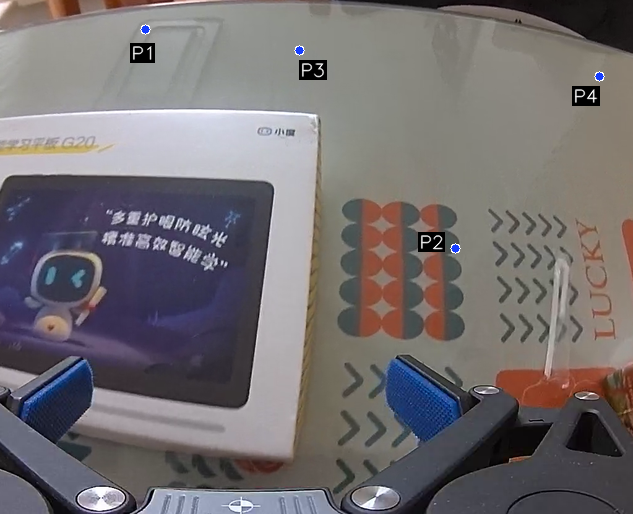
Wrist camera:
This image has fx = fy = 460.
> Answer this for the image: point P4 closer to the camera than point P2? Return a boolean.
False
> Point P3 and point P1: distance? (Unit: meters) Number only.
0.157
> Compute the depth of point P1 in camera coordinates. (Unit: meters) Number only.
0.392
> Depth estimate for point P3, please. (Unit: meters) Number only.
0.378
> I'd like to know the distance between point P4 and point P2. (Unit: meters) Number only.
0.297
